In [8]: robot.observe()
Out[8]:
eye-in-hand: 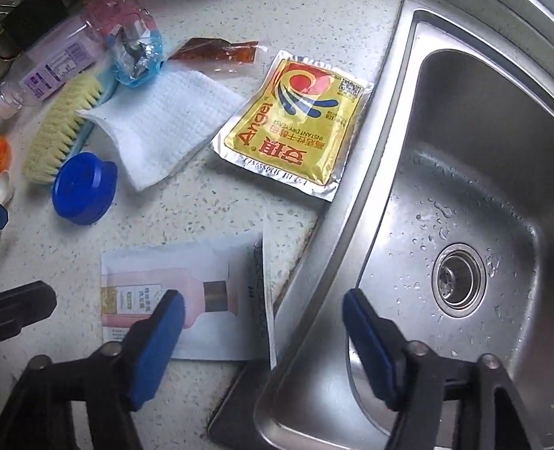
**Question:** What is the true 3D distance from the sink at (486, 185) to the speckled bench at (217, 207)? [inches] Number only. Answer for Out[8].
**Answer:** 15.8

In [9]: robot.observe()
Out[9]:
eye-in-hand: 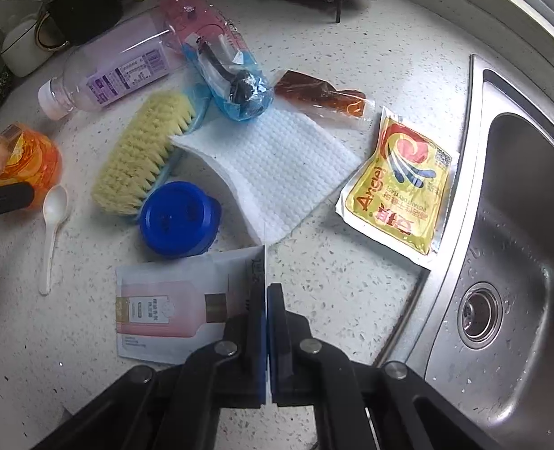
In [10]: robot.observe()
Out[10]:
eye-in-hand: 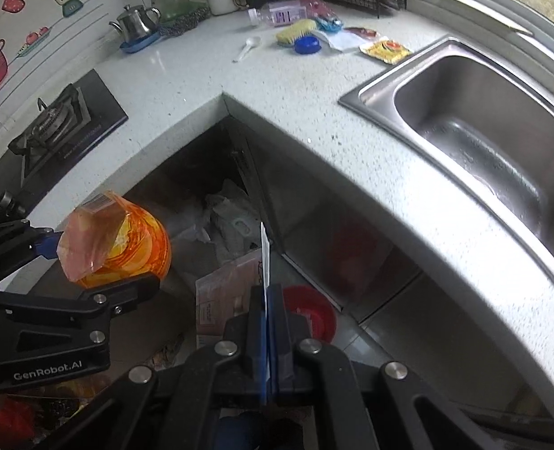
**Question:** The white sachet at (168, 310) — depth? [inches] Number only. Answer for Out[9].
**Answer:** 6.1

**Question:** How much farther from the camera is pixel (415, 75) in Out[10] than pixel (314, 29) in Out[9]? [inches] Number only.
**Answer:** 4.7

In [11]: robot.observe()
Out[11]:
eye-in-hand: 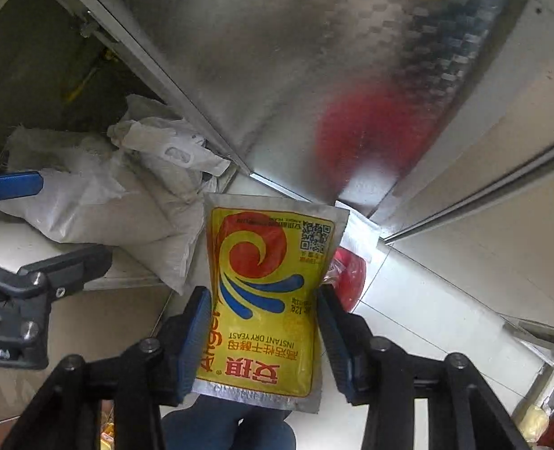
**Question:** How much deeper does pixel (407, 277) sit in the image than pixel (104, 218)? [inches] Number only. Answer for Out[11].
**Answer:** 9.1

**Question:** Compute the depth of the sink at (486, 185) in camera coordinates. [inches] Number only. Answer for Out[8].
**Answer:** 12.9

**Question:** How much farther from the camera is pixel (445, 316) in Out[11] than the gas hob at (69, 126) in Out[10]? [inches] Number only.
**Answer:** 7.2

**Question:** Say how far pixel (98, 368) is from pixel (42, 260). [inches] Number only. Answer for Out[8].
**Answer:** 5.8

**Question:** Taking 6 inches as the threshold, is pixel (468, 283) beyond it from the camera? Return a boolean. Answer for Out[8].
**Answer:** true

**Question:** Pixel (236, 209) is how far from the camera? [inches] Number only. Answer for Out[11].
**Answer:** 4.8

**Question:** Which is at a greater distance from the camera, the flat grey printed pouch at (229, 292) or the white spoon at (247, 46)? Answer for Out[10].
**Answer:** white spoon

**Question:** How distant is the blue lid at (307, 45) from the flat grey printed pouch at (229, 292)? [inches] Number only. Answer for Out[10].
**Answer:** 16.1

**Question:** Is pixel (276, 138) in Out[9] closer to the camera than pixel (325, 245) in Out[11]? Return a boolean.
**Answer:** false

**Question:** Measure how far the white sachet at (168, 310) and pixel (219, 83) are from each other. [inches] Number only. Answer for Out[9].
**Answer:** 6.3

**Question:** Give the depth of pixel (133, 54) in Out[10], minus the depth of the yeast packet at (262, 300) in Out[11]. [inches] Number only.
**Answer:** 16.1

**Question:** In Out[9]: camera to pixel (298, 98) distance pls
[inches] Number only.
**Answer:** 7.3

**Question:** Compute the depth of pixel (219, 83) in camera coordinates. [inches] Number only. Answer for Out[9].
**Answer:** 6.9

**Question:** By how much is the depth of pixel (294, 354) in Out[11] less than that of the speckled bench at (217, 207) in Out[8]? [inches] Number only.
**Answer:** 1.7

